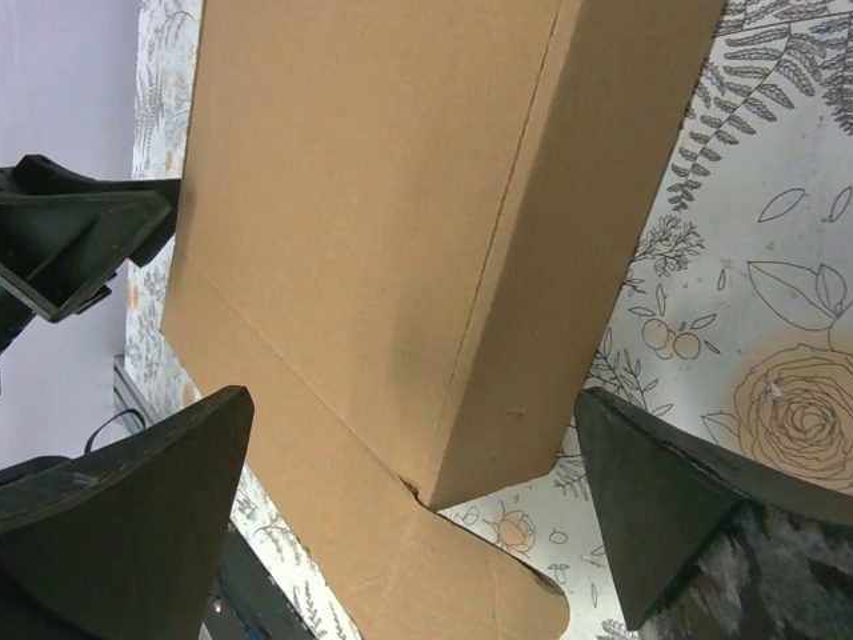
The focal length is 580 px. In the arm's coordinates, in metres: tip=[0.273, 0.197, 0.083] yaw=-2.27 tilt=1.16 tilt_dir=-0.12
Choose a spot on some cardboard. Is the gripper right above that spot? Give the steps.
Cardboard: pixel (432, 136)
Where the gripper would land: (482, 390)
Gap right in the image ≈ -0.009 m
Gap up in the image ≈ 0.073 m
Image right, in the arm's axes = (cos(yaw), sin(yaw)) = (cos(-2.27), sin(-2.27)) = (-0.644, -0.765)
Image up, in the arm's axes = (-sin(yaw), cos(yaw)) = (0.765, -0.644)
Move = gap right × image right + gap up × image up = -0.009 × (-0.644, -0.765) + 0.073 × (0.765, -0.644) = (0.062, -0.040) m
New position = tip + move = (0.273, 0.197) + (0.062, -0.040) = (0.335, 0.157) m
Distance to move = √(0.062² + (-0.040)²) = 0.074 m
Lined up (within 0.02 m)? 0.074 ≥ 0.02, so no
